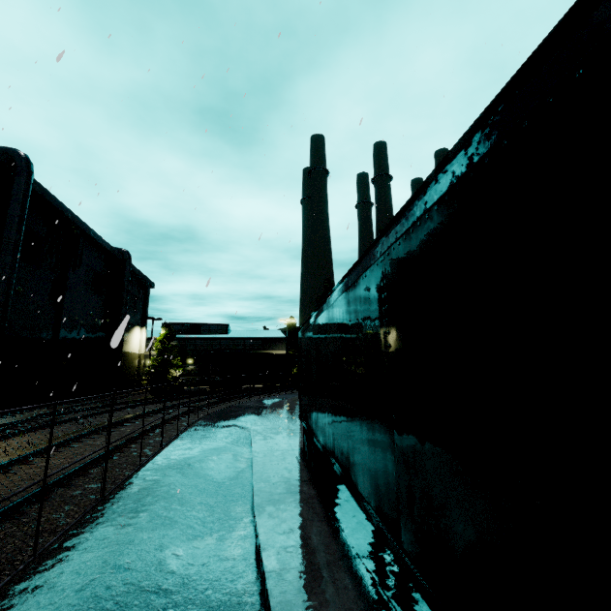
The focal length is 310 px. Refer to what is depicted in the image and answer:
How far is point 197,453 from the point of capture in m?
9.83

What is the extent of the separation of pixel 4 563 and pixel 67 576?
2.40 ft

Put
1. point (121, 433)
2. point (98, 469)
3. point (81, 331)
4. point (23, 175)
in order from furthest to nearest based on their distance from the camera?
point (81, 331)
point (23, 175)
point (121, 433)
point (98, 469)

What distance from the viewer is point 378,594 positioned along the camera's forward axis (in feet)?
11.2

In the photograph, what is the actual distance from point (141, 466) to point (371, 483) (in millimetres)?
7729

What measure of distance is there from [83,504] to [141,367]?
43.4m

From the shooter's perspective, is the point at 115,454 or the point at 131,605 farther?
the point at 115,454

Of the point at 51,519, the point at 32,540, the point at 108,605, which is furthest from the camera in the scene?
the point at 51,519

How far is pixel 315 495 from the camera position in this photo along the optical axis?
20.0ft

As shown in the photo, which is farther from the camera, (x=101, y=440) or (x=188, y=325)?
(x=188, y=325)

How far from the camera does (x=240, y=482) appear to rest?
26.7 ft

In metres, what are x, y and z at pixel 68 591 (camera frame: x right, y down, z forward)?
(-2.87, 3.47, 3.76)

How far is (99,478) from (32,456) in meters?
3.32

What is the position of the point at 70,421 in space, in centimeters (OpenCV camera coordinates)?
(-1141, 568, 1511)

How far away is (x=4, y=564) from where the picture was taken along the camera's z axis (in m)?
4.16

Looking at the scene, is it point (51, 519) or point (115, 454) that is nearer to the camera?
point (51, 519)

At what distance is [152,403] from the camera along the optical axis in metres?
22.8

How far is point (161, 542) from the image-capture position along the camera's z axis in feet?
16.5

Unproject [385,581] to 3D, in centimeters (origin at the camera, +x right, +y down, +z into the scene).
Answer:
(94, 323, 361)

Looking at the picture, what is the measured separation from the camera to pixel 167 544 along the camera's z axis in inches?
198

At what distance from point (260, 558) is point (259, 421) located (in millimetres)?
10635

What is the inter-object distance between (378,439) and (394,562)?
7.28ft

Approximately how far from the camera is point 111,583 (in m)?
3.94
